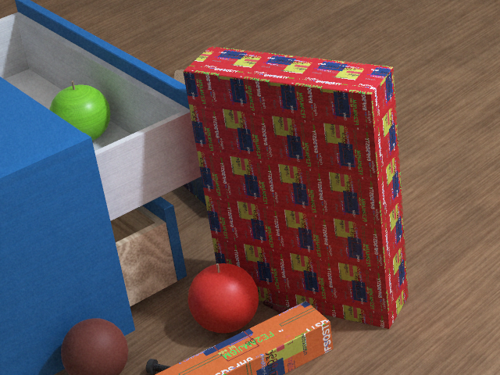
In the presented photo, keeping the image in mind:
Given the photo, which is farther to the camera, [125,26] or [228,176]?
[125,26]

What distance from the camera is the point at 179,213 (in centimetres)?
141.4

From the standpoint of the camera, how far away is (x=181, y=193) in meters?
1.453

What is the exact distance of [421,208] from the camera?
53.52 inches

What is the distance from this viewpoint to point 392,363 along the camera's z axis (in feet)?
3.738

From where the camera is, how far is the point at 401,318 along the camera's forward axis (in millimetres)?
1196

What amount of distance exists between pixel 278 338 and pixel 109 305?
7.33 inches

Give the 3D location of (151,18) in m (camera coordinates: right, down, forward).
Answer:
(-0.162, -0.280, 1.924)

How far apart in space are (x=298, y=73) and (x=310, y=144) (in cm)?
6.9

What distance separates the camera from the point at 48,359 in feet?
3.861

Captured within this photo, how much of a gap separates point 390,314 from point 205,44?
29.79 inches

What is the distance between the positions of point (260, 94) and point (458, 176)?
0.401 metres

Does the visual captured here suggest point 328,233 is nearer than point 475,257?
Yes

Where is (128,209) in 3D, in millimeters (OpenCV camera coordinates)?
(-125, 23, 1196)

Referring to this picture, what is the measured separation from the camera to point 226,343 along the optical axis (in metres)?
1.139

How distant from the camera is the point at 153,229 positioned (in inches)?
48.29

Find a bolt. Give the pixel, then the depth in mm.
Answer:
(155, 366), 1164 mm
